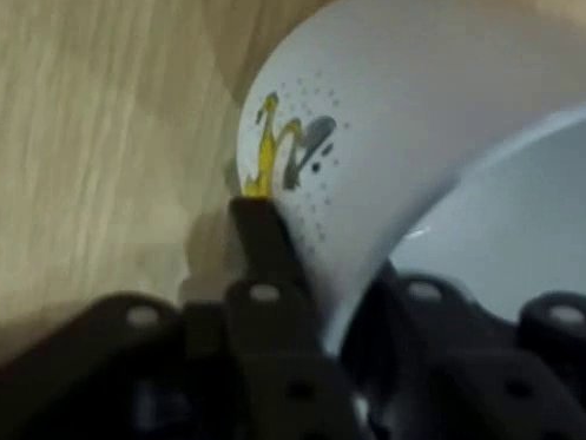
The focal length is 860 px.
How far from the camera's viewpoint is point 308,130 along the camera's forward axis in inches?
6.60

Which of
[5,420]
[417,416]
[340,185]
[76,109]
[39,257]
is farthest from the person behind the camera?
[39,257]

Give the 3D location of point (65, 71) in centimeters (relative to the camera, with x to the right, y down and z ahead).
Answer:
(-5.7, -3.7, 21.0)

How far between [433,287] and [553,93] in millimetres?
33

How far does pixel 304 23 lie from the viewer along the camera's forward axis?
20.8cm

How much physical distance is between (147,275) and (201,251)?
0.056 ft

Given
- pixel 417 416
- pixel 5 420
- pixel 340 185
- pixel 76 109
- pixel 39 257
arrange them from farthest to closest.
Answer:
pixel 39 257 > pixel 76 109 > pixel 340 185 > pixel 417 416 > pixel 5 420

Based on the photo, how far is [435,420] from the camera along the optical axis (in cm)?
11.3

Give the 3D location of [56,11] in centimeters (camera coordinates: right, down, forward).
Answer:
(-5.7, -5.1, 20.1)

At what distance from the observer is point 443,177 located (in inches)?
5.10

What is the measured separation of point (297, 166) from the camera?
165mm

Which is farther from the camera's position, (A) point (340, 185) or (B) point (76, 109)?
(B) point (76, 109)

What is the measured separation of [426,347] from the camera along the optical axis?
0.12m

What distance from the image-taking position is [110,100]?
0.709 feet

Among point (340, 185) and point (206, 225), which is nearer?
point (340, 185)

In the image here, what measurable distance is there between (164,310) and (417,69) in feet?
0.21

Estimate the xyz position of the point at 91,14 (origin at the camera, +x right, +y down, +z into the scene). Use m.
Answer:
(-0.049, -0.050, 0.203)

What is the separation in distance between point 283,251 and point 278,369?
0.04 meters

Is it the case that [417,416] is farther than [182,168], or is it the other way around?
[182,168]

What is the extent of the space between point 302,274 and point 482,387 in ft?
0.15

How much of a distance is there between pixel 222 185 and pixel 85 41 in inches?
2.14

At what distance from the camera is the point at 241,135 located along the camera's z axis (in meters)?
0.21

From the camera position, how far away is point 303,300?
131mm
